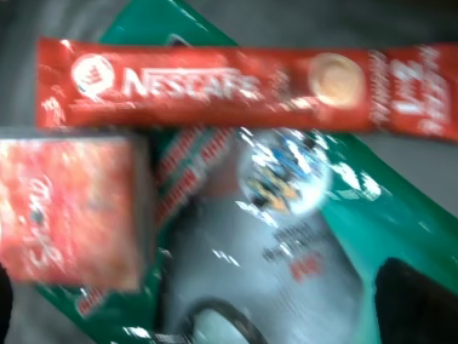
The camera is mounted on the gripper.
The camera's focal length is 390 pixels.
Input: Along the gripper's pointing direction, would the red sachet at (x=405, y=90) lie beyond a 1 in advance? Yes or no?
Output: yes
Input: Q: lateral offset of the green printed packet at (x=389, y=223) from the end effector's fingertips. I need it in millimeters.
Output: right 70 mm
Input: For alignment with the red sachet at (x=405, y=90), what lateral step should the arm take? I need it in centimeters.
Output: right 7.2 cm
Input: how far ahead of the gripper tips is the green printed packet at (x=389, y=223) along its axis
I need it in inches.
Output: 1.7 in
